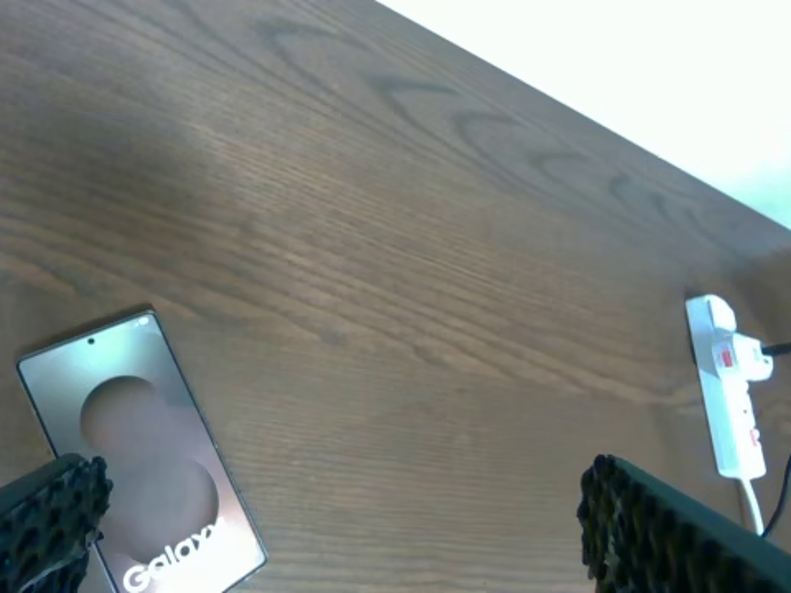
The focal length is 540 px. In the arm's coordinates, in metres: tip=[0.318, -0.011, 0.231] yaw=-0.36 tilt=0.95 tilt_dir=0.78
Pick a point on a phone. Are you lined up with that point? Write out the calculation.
Phone: at (112, 401)
Going straight down, the gripper lands at: (122, 498)
Offset right in the image: about -0.013 m
Offset up in the image: about 0.049 m
Image right, in the arm's axes = (cos(yaw), sin(yaw)) = (cos(-0.36), sin(-0.36)) = (0.936, -0.352)
Image up, in the arm's axes = (-sin(yaw), cos(yaw)) = (0.352, 0.936)
Move = offset right * image right + offset up * image up = -0.013 * (0.936, -0.352) + 0.049 * (0.352, 0.936) = (0.005, 0.050) m
New position = tip + move = (0.318, -0.011) + (0.005, 0.050) = (0.323, 0.039) m
Length of the move = sqrt(0.005^2 + 0.050^2) = 0.050 m
Lined up (within 0.02 m)? 0.050 >= 0.02, so no
